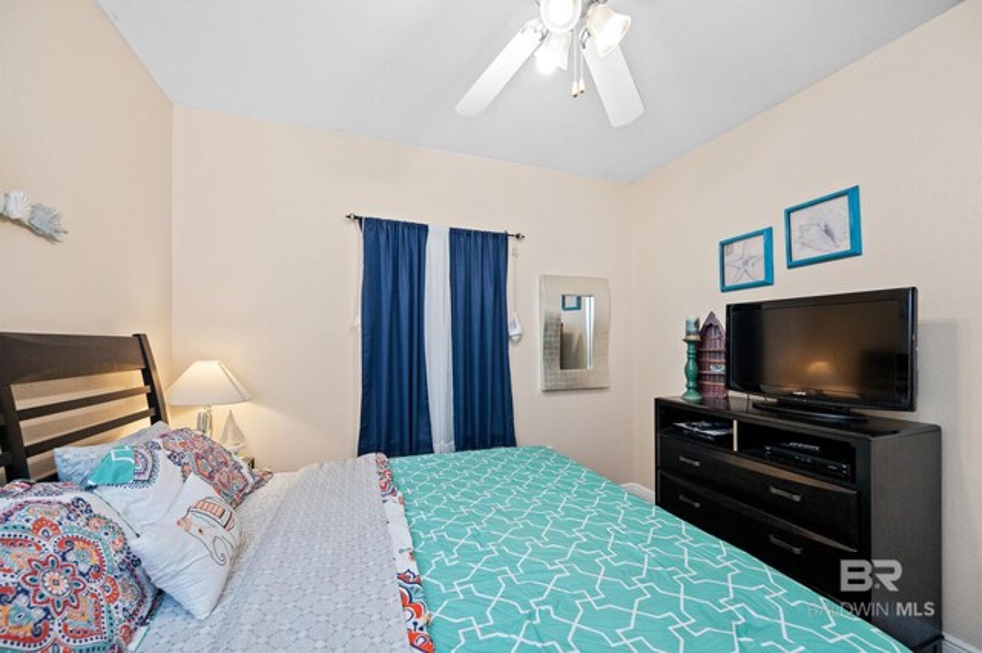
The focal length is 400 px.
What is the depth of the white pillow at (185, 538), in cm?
97.5
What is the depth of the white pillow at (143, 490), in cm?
106.8
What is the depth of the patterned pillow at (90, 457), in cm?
116.8
